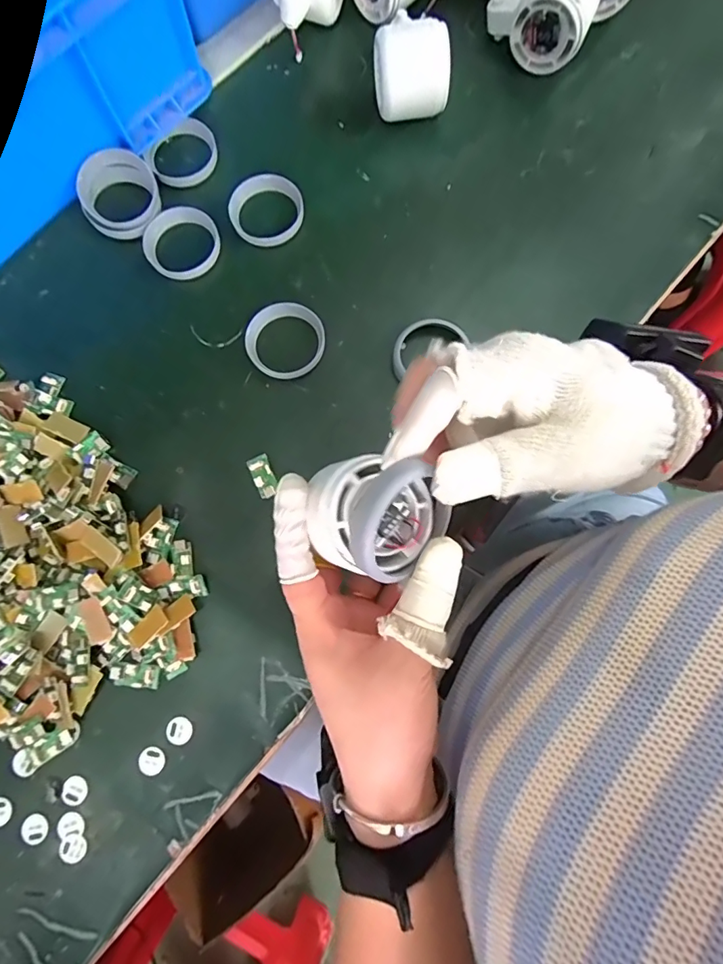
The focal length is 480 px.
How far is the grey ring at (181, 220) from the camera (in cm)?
38.2
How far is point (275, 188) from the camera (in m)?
0.38
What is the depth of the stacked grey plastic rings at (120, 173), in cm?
37.5
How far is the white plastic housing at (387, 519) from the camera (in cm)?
22.9
